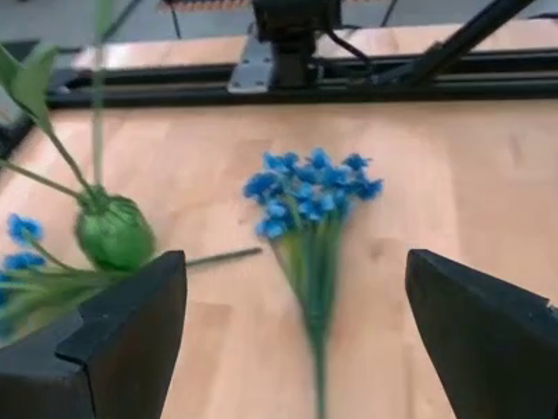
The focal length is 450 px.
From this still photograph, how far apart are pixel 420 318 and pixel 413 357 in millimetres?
263

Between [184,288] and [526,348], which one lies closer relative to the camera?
[526,348]

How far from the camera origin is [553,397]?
0.06 m

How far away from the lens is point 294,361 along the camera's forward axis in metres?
0.35

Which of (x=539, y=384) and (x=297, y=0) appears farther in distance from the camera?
(x=297, y=0)

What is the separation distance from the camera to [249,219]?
1.481 feet

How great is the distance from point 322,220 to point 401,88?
22.9cm

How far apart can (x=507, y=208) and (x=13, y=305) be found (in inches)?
17.77

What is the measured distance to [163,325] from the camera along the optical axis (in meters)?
0.09

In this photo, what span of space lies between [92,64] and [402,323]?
1.995 feet

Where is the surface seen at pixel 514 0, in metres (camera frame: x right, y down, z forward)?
(0.226, -0.201, 0.438)

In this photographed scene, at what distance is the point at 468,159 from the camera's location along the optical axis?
1.537ft

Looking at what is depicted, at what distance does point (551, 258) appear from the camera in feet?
1.25

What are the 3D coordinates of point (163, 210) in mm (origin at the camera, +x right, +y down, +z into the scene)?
(-123, 1, 474)

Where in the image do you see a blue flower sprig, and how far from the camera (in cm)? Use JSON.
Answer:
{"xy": [312, 202], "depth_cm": 41.4}

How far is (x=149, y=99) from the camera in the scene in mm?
603

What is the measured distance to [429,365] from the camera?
33.4 centimetres

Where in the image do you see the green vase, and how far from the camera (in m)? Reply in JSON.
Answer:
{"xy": [114, 234], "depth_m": 0.396}

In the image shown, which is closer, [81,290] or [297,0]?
[81,290]
